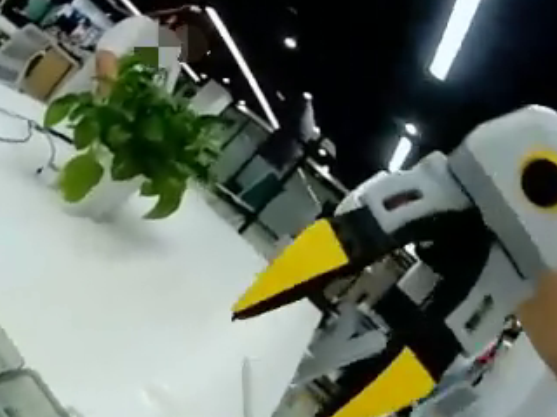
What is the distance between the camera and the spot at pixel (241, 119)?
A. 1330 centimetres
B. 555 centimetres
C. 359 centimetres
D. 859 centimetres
B.

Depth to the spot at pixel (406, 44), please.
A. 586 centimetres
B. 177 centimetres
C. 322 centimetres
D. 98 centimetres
C.

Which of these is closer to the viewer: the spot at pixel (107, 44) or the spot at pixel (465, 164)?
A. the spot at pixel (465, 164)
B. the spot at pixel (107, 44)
A.

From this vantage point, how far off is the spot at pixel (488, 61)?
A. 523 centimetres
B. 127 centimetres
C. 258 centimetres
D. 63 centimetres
C.

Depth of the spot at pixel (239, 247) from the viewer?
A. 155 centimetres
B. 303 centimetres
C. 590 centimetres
A.

